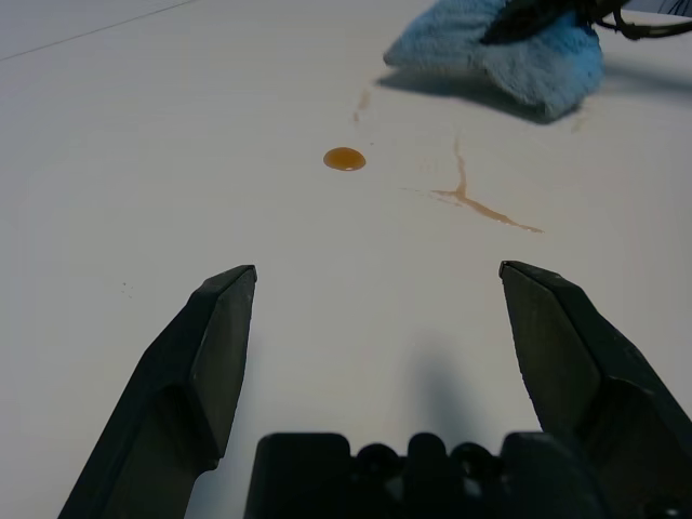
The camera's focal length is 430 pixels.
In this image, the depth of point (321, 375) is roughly 164 millimeters.
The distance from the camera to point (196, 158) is 273 millimeters.
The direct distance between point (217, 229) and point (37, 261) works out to 83 millimeters.
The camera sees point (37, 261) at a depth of 198 millimeters.
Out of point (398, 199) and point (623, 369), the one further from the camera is point (398, 199).
